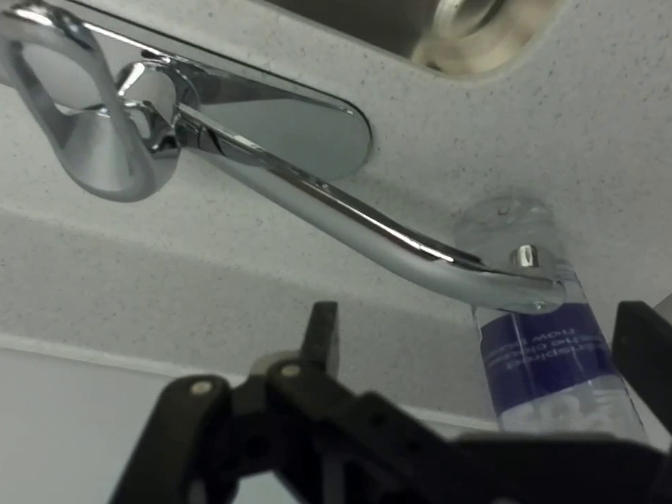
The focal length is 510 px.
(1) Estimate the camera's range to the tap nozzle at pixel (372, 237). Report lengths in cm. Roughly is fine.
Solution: I'd say 23 cm.
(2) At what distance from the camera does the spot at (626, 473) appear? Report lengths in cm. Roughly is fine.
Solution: I'd say 8 cm.
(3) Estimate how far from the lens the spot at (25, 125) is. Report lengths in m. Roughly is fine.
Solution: Maybe 0.34 m.
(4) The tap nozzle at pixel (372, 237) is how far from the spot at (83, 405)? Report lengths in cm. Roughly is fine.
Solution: Roughly 23 cm.
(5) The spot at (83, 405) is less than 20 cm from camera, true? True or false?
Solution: False.
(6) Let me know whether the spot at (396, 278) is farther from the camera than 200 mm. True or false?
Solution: True.
